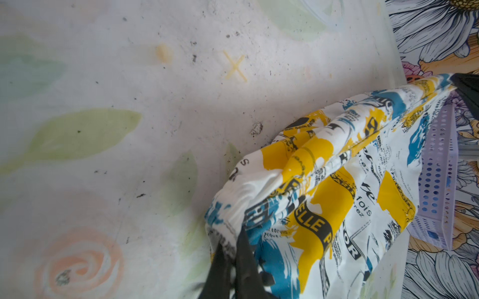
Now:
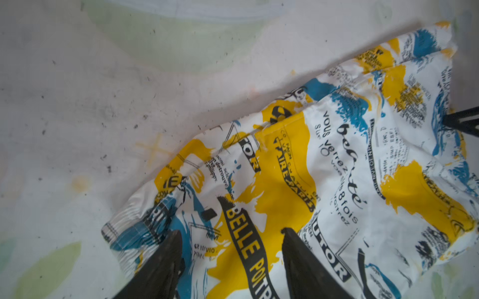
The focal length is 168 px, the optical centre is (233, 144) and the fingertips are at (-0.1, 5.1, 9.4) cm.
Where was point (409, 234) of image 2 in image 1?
[380, 224]
